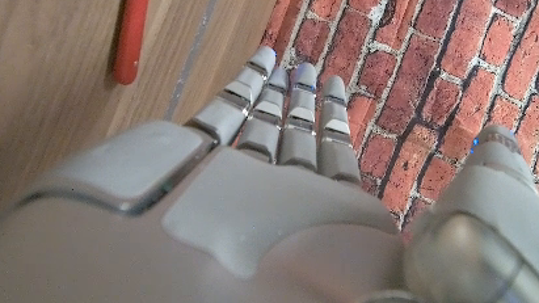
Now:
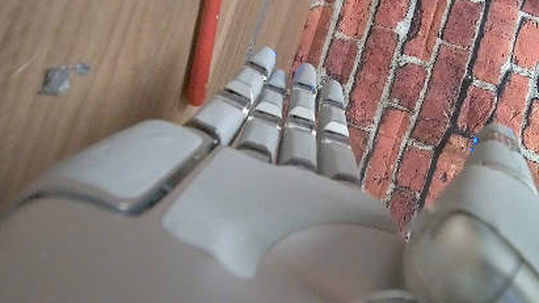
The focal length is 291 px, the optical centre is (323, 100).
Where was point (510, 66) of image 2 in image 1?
[478, 61]
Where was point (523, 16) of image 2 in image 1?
[495, 12]
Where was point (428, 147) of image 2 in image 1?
[392, 135]
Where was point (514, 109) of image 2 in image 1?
[477, 104]
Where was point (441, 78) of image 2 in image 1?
[410, 67]
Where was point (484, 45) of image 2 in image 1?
[455, 38]
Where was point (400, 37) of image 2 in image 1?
[373, 23]
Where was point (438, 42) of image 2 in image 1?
[410, 31]
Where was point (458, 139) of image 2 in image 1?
[421, 130]
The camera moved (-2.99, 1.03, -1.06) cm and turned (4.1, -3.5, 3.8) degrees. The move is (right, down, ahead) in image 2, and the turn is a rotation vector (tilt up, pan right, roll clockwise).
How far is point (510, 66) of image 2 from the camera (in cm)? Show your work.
In image 1: (478, 61)
Lens distortion: small
Without the rotation = (478, 61) rotated by (-4.1, 3.5, -3.8) degrees = (498, 70)
Parallax in x = 498 − 510 = -12 px
Pixels from centre = 498 − 323 = 175 px
Depth = (focal length × move right − pixels from centre × move ahead) / parallax = (291 × (-2.99) − 175 × (-1.06)) / (-12) = (-870.09 − (-185.5)) / (-12) = -684.59 / (-12) = 57.0 cm
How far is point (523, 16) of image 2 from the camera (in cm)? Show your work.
In image 1: (495, 12)
Lens distortion: small, but non-square pixels can throw off triangulation
Depth by eye ≈ 56.2 cm
